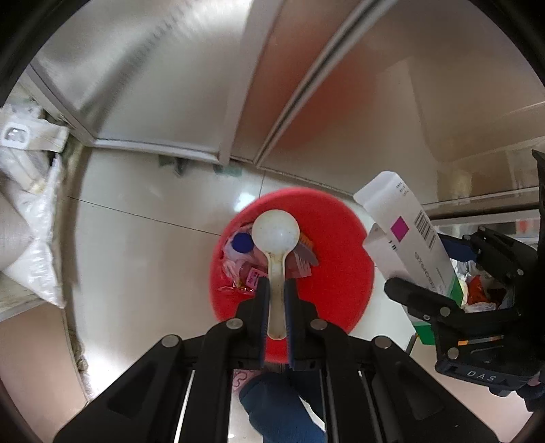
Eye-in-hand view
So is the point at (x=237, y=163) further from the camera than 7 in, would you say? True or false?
True
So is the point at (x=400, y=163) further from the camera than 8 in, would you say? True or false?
True
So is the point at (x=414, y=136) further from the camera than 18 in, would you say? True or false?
False
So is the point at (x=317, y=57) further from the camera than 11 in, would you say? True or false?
False
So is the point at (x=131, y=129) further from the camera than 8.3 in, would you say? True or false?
True
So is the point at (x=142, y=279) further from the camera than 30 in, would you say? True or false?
False
